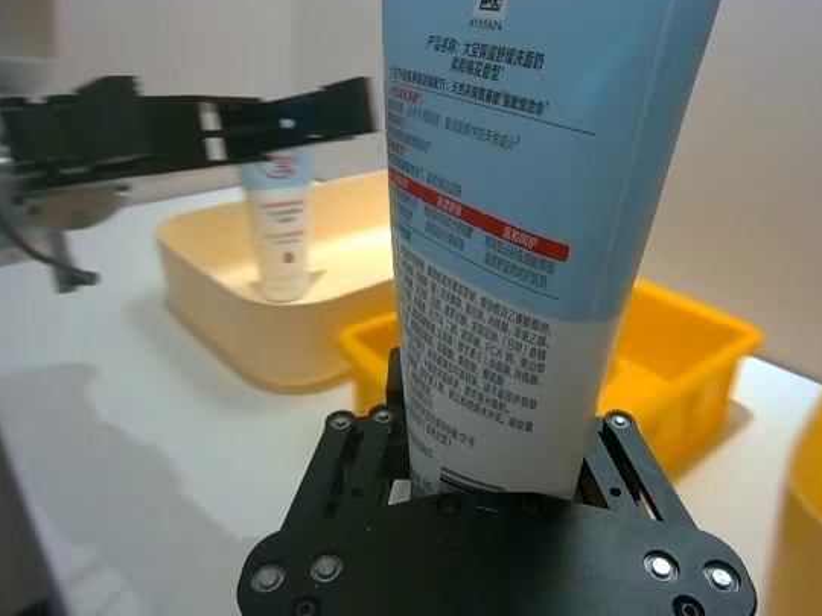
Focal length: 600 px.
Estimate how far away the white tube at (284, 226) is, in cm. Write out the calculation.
True span ≈ 5.1 cm
Opposite edges: (251, 226), (308, 226)
Span in pixels = 308 − 251 = 57 px
Distance = focal length × true span ÷ span in pixels = 600 × 5.1 ÷ 57 = 53.7 cm
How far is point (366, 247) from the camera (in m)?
0.717
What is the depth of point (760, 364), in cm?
50.9
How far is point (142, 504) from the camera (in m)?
0.345
